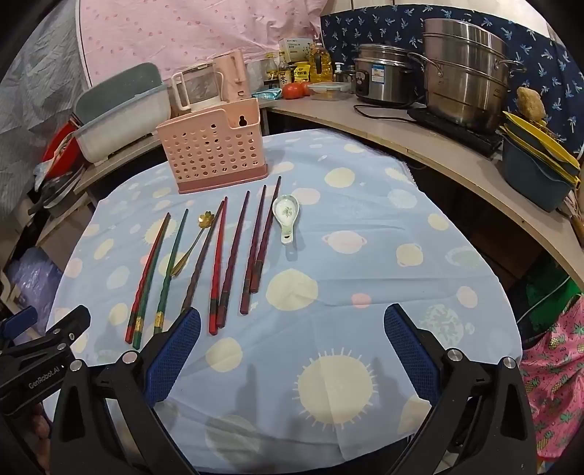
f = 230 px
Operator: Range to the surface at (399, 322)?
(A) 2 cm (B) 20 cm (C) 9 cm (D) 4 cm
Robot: (C)
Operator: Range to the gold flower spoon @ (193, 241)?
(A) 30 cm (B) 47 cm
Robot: (A)
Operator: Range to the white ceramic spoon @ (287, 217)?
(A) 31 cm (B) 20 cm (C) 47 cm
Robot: (A)
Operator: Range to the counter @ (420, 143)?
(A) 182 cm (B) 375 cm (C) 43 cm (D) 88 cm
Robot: (C)
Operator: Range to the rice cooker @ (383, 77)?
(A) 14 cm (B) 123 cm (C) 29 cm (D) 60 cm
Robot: (D)
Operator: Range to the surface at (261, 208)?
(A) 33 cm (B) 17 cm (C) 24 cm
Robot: (A)
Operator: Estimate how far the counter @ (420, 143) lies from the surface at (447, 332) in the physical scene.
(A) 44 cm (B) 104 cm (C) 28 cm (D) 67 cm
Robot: (A)
